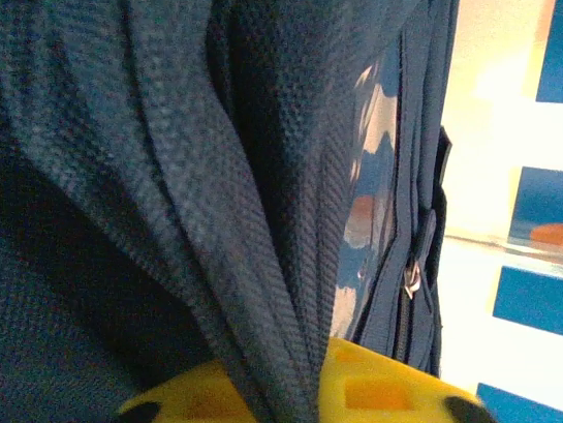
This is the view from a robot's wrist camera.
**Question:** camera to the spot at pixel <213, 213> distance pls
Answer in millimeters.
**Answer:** Roughly 53 millimeters from the viewpoint.

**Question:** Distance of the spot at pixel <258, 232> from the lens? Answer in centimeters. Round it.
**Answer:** The depth is 6 centimeters.

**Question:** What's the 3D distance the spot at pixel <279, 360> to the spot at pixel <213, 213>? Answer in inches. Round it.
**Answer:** Somewhere around 1 inch.

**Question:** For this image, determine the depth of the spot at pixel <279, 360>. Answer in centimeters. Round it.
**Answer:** Roughly 6 centimeters.

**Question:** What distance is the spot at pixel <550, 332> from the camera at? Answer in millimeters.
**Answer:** About 649 millimeters from the camera.

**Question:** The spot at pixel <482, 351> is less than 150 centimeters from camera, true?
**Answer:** yes

